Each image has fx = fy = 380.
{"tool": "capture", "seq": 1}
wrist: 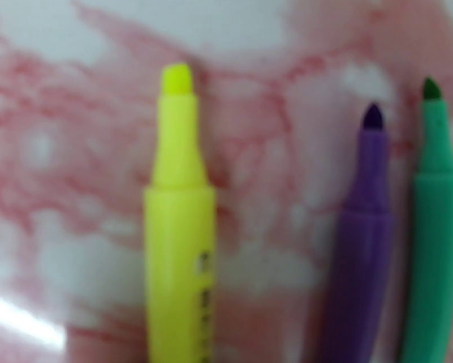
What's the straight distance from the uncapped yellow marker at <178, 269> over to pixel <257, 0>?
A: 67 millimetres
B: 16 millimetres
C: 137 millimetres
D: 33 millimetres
A

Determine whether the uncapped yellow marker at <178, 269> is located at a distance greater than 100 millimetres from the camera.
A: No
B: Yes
A

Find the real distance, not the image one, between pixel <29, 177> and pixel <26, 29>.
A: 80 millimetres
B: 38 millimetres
B

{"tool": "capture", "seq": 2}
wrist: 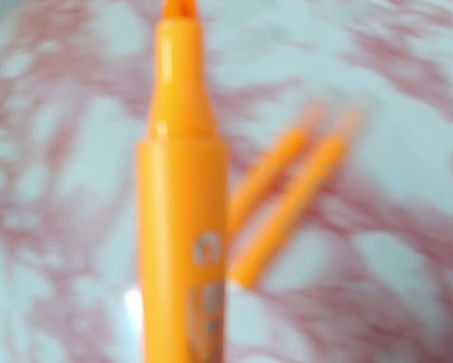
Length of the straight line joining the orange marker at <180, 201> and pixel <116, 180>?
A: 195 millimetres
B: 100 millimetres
A

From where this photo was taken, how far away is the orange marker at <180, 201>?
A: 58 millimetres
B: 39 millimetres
A

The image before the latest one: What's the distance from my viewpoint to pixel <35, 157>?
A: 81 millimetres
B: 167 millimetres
A

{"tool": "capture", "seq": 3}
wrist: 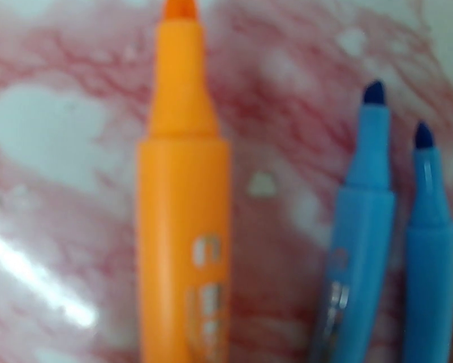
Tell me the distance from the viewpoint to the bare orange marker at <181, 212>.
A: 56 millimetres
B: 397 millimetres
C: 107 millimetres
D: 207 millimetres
A

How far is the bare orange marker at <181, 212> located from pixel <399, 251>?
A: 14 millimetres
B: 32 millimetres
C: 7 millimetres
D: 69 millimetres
D

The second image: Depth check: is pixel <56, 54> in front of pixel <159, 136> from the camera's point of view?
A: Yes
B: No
B

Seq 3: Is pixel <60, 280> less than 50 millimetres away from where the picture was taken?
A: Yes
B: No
B

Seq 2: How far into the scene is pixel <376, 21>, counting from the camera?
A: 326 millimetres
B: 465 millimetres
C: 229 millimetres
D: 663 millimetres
C

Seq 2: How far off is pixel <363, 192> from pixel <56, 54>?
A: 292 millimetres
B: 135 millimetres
A

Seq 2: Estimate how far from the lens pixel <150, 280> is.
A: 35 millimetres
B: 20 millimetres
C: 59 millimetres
C

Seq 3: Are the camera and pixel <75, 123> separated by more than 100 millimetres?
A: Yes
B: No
B

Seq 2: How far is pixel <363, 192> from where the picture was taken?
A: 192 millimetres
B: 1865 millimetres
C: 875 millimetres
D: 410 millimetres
A

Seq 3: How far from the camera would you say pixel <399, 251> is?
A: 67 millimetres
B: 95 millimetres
B

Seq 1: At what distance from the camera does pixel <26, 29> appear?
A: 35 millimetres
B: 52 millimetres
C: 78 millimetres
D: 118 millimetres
C

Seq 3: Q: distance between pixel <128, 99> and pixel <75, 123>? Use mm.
14 millimetres.

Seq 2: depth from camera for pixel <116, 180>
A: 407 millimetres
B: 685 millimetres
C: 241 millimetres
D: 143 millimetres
C

